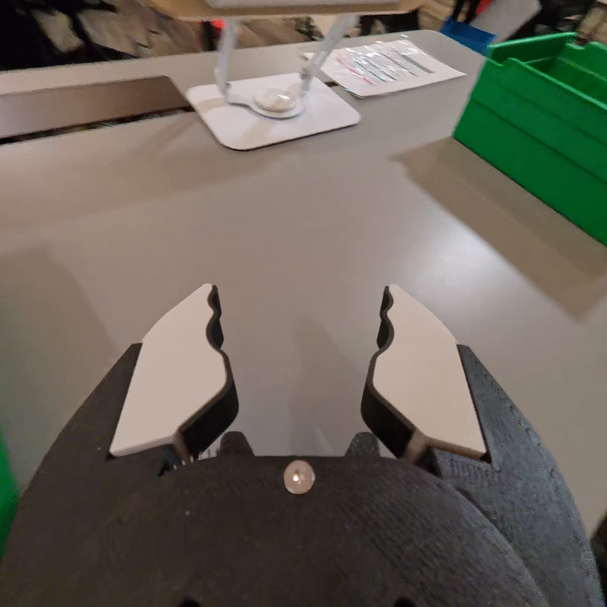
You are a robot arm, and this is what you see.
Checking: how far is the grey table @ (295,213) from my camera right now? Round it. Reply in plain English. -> From the viewpoint of this photo, the grey table @ (295,213) is 29 cm away.
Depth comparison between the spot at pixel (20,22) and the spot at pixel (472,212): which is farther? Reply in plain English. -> Comparing how far the spot at pixel (20,22) and the spot at pixel (472,212) are from the camera, the farther is the spot at pixel (20,22).
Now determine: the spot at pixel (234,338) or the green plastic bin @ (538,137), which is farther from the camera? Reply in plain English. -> Of the two, the spot at pixel (234,338) and the green plastic bin @ (538,137), the farther is the green plastic bin @ (538,137).
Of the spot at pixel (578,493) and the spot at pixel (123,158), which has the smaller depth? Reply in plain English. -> Between the spot at pixel (578,493) and the spot at pixel (123,158), the one more in the foreground is the spot at pixel (578,493).
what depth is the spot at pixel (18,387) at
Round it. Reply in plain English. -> From the lens, the spot at pixel (18,387) is about 18 cm away.
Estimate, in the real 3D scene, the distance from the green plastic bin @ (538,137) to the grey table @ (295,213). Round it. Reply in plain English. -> Between the green plastic bin @ (538,137) and the grey table @ (295,213), the distance is 32 cm.
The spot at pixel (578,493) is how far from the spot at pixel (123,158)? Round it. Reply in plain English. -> The Euclidean distance from the spot at pixel (123,158) to the spot at pixel (578,493) measures 52 cm.
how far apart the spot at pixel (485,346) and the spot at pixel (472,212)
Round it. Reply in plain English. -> From the spot at pixel (485,346) to the spot at pixel (472,212) it is 18 cm.
